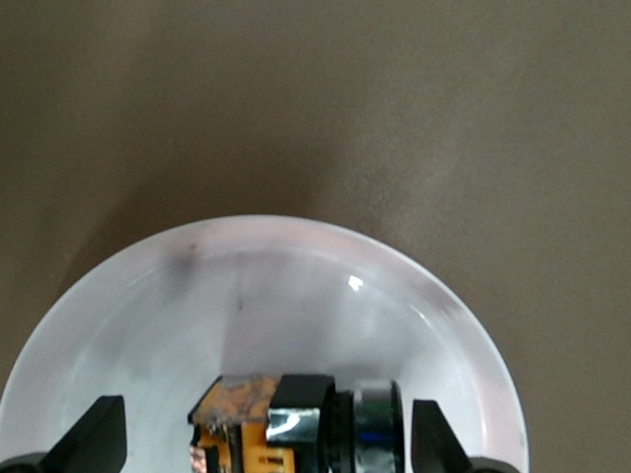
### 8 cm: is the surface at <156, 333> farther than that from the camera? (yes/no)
yes

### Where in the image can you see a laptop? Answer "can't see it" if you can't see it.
can't see it

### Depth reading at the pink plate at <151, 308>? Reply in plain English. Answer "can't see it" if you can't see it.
Depth: 17.4 cm.

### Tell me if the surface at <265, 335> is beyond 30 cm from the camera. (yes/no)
no

